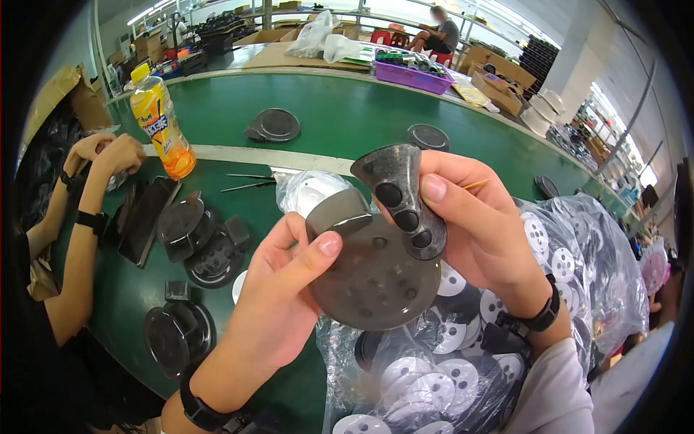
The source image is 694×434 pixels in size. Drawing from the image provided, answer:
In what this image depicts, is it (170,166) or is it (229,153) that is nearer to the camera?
(170,166)

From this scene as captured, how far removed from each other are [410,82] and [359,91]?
18.4 cm

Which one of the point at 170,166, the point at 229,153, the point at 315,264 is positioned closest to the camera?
the point at 315,264

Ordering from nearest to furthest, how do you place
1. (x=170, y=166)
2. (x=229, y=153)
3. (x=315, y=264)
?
1. (x=315, y=264)
2. (x=170, y=166)
3. (x=229, y=153)

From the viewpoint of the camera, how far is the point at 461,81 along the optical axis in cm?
70.3

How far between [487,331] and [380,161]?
8.63 inches

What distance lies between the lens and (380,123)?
0.761m

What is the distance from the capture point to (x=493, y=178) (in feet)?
0.370

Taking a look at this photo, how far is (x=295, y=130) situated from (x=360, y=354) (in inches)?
15.56

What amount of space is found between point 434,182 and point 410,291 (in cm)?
8.0

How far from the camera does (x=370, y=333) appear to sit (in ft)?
0.718

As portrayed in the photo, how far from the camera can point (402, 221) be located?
0.306 ft

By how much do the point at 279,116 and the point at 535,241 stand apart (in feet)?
1.722

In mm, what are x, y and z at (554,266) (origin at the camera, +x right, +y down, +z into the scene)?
(331, 87, 247)

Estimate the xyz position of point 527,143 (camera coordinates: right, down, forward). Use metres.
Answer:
(0.816, -0.329, 0.771)

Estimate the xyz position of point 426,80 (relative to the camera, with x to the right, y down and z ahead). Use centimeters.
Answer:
(22.6, -41.4, 58.1)

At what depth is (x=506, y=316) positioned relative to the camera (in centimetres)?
18.4

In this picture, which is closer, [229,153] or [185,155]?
[185,155]

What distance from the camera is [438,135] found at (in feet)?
1.380

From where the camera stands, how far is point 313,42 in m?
0.639

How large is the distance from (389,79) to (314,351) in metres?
0.699

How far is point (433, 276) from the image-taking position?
140mm
